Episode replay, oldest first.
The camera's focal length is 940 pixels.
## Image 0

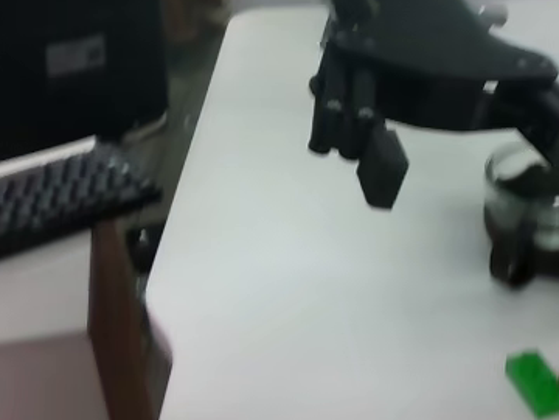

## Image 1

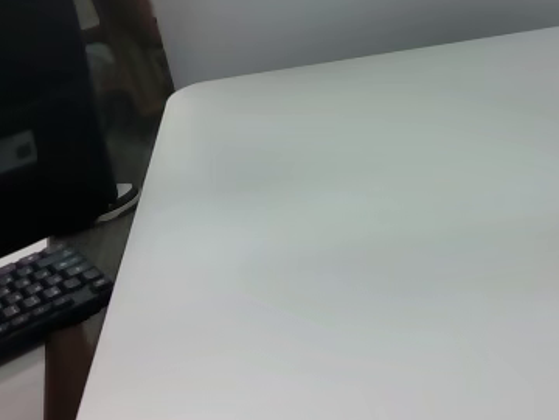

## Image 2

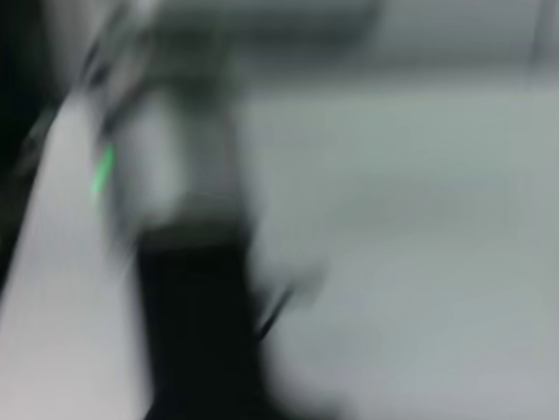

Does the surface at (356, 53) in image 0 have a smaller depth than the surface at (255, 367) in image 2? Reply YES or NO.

NO

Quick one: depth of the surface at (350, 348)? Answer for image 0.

43.6 centimeters

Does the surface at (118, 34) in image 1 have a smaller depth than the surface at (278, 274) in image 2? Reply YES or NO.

NO

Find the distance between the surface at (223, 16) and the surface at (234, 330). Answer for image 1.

37.0 centimeters

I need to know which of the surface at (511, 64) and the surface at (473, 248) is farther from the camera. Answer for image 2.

The surface at (511, 64)

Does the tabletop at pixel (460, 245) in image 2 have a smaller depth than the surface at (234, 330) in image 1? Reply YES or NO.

NO

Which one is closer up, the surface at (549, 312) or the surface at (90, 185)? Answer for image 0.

The surface at (549, 312)

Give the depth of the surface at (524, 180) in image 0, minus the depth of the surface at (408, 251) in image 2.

-8.2 centimeters

